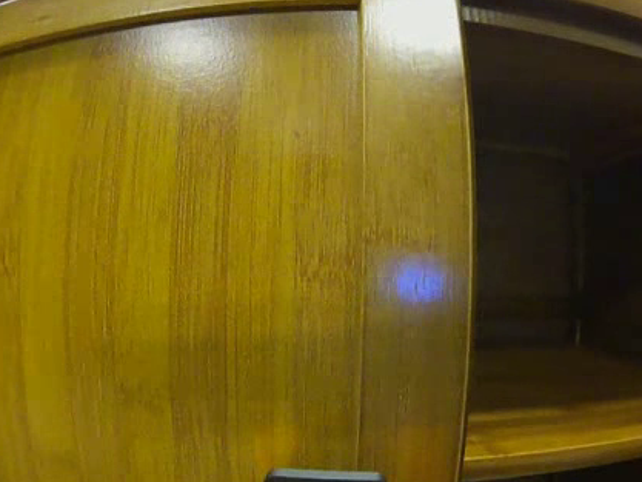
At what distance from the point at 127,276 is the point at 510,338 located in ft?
1.640

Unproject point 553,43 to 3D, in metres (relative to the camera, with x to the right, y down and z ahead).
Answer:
(0.113, -0.114, 0.208)

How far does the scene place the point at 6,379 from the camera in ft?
0.535

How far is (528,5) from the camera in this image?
195mm

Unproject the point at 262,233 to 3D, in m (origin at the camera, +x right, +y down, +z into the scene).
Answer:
(-0.019, -0.003, 0.158)

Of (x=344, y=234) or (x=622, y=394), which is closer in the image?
(x=344, y=234)

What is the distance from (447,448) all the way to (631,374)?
0.292 metres

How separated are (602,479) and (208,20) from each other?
0.602m

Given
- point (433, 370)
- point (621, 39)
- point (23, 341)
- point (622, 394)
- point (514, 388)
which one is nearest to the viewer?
point (433, 370)

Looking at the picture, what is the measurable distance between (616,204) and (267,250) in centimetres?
46.5

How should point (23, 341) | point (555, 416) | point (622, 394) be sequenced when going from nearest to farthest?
point (23, 341) → point (555, 416) → point (622, 394)

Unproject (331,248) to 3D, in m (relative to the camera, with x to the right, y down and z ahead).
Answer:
(0.003, 0.003, 0.154)

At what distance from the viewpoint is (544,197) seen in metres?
0.548

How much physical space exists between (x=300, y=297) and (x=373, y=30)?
0.332 feet

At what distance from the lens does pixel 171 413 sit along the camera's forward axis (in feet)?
0.518

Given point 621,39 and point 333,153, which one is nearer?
point 333,153

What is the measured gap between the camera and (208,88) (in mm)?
154

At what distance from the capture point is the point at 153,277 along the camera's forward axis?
0.162m

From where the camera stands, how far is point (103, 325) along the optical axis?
0.163 metres

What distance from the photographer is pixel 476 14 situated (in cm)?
19.7

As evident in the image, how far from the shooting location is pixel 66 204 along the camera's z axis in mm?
167

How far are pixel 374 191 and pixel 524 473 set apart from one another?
0.157m

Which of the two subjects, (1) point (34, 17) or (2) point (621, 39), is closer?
(1) point (34, 17)
